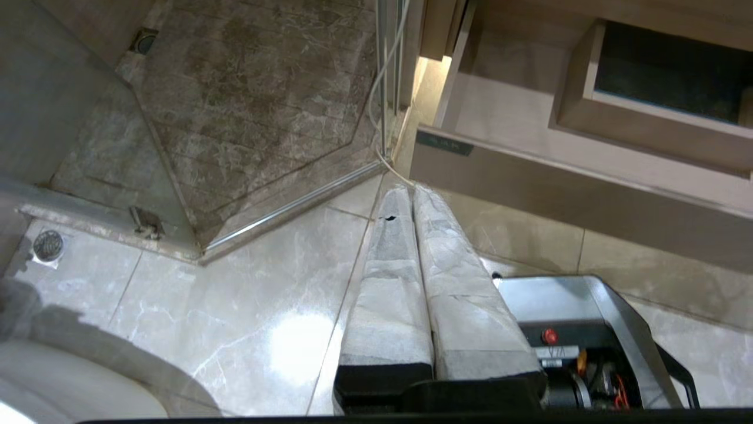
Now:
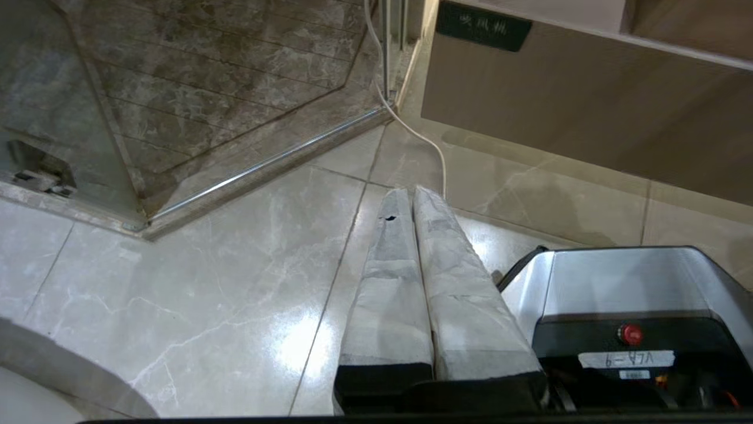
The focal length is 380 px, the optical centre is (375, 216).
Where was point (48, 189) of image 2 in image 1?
[148, 236]
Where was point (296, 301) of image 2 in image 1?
[315, 312]
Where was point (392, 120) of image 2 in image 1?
[388, 170]
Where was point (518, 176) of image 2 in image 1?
[485, 214]
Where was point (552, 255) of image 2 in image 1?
[499, 282]
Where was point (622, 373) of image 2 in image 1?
[544, 363]
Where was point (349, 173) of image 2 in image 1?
[355, 212]
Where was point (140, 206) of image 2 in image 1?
[195, 240]
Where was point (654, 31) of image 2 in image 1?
[572, 124]
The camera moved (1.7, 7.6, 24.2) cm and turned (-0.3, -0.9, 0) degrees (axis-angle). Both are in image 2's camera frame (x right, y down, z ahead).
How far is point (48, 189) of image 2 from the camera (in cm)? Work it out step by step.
Match in image 1: (148, 236)
Lens distortion: small
With the camera's turn undone = (148, 236) rotated by (0.3, 0.9, 0) degrees = (156, 234)
Shift in x = 156 - 48 = 108 px
Pixels from centre = 156 - 375 = -219 px
Depth = (focal length × move right - pixels from centre × move ahead) / shift = (380 × 1.7 - (-219) × 24.2) / 108 = (646 - (-5299.8)) / 108 = 5945.8 / 108 = 55.1 cm
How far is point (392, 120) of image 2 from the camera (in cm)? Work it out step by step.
Match in image 1: (388, 170)
Lens distortion: small
With the camera's turn undone = (388, 170) rotated by (0.3, 0.9, 0) degrees = (394, 168)
Shift in y = 168 - 120 = 48 px
Pixels from centre = 168 - 216 = -48 px
Depth = (focal length × move down - pixels from centre × move ahead) / shift = (380 × 7.6 - (-48) × 24.2) / 48 = (2888 - (-1161.6)) / 48 = 4049.6 / 48 = 84.4 cm
